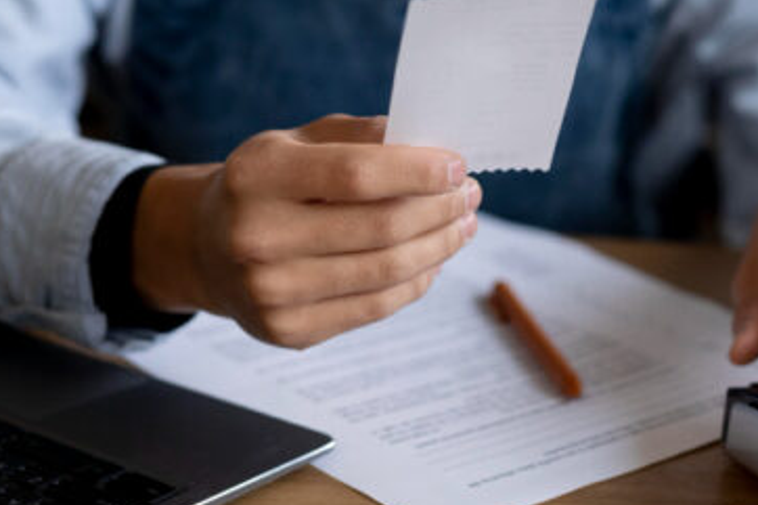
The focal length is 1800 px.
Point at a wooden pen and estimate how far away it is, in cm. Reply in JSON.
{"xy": [537, 340], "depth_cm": 75.7}
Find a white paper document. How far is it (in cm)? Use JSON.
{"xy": [484, 386], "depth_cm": 72.6}
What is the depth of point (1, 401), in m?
0.694
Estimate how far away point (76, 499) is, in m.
0.618
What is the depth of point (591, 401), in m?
0.717
